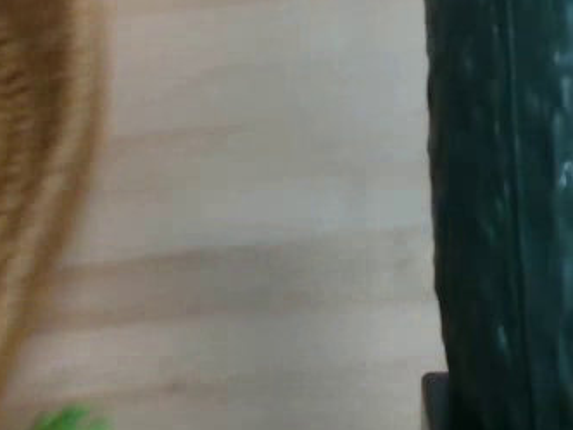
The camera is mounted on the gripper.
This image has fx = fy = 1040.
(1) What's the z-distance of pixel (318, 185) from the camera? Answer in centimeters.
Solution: Roughly 38.2 cm.
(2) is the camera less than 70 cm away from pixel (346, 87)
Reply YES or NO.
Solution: YES.
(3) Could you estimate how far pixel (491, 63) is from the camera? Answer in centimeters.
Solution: Roughly 14.5 cm.
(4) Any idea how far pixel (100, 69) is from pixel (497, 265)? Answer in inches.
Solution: Roughly 8.1 in.
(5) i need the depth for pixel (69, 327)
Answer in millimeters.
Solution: Roughly 381 mm.
